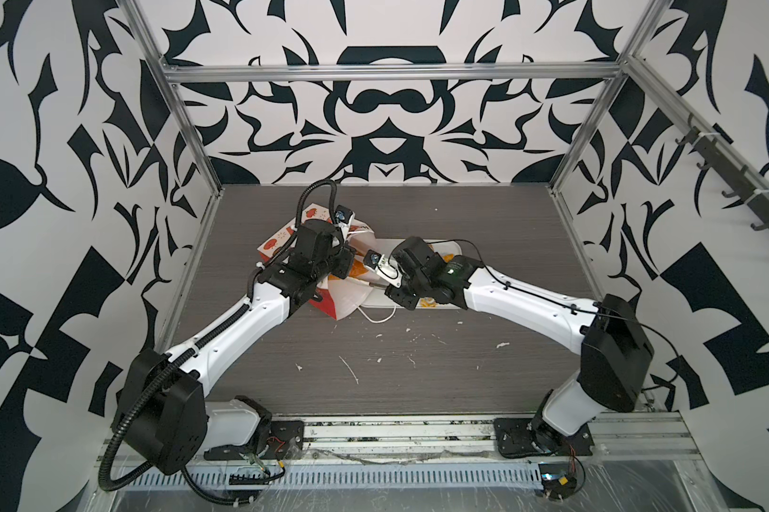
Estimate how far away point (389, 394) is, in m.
0.821
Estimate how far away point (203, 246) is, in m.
1.117
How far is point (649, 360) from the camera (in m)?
0.477
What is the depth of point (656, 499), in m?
0.686
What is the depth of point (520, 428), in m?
0.758
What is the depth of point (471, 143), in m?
1.160
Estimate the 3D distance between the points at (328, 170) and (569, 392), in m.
0.926
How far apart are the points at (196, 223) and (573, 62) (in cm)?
120.9
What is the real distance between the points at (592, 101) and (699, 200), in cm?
41.9
